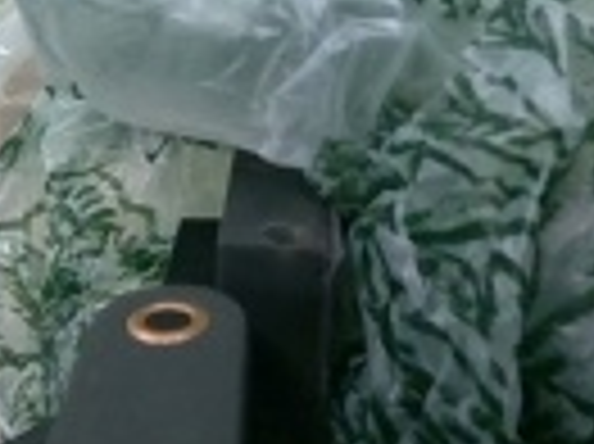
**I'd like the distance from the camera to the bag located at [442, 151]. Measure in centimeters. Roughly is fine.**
8

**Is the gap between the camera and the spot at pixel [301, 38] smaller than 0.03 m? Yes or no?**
no

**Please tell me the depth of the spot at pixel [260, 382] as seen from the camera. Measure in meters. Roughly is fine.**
0.08

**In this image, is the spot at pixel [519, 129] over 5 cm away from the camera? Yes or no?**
yes

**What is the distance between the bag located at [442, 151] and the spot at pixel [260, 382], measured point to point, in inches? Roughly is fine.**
1

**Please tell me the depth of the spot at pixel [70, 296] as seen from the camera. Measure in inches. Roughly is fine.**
4

